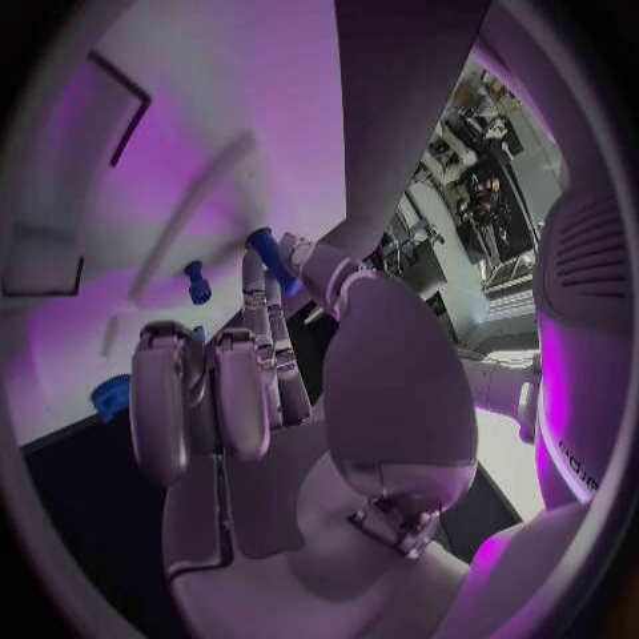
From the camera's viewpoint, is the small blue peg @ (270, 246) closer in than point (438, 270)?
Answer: Yes
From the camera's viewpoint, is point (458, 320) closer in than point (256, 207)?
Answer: No
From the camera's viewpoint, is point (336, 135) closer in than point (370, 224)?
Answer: Yes
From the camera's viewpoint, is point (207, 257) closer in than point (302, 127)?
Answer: No
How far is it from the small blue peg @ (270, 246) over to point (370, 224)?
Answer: I'd say 26.0 centimetres.
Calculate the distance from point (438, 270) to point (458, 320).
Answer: Estimated: 188.6 centimetres.
